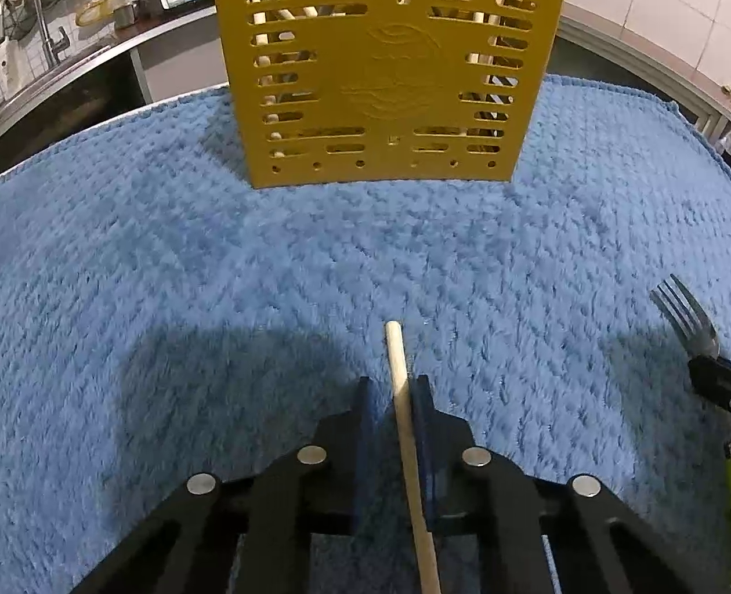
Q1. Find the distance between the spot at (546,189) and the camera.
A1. Depth: 7.6 inches.

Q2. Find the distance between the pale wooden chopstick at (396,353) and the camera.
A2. Depth: 5.0 inches.

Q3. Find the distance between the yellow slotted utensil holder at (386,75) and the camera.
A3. Depth: 5.5 inches.

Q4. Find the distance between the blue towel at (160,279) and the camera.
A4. Depth: 6.1 inches.

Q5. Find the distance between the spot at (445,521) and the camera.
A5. Depth: 2.5 inches.

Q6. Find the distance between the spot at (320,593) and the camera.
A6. Depth: 3.4 inches.

